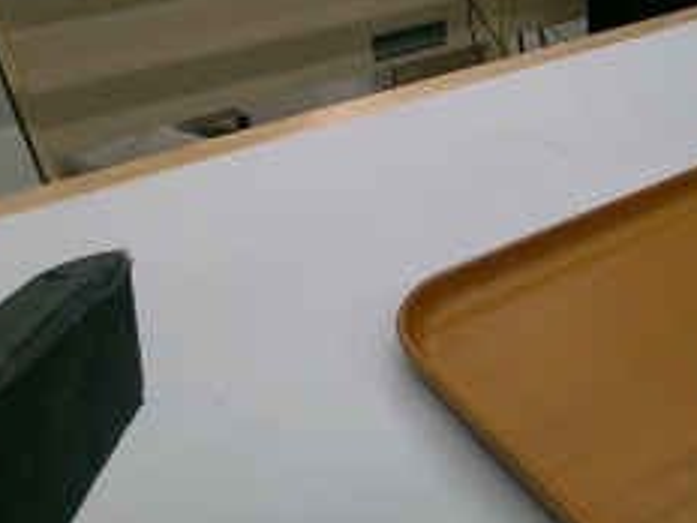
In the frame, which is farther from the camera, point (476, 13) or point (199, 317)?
point (476, 13)

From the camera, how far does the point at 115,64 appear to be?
1312 millimetres

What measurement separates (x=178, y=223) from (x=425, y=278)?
14.6cm

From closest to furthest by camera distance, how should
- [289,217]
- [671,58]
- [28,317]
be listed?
[28,317], [289,217], [671,58]

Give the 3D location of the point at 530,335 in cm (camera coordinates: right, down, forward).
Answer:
(6.5, 2.6, 23.3)

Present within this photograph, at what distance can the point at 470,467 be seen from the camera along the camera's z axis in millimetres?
191

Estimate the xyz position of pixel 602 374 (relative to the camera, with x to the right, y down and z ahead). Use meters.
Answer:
(0.083, 0.036, 0.211)

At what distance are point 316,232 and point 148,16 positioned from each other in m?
1.15

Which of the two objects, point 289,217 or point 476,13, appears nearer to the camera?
point 289,217

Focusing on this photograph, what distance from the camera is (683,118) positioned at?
0.39 m

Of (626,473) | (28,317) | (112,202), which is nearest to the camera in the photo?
(28,317)

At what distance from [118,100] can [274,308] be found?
1215 millimetres

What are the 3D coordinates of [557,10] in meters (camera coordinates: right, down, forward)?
(0.550, -0.663, 1.677)

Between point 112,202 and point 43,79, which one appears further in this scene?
point 43,79

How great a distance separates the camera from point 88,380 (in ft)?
0.27

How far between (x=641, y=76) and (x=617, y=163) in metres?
0.15

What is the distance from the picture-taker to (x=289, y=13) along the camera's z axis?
1.41 meters

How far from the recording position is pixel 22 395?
6.8 centimetres

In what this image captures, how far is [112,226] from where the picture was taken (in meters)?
0.36

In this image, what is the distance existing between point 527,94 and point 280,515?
0.36 m

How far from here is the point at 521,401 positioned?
20.7 cm

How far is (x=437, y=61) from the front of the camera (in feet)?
5.43

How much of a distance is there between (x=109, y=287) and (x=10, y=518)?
0.102 feet
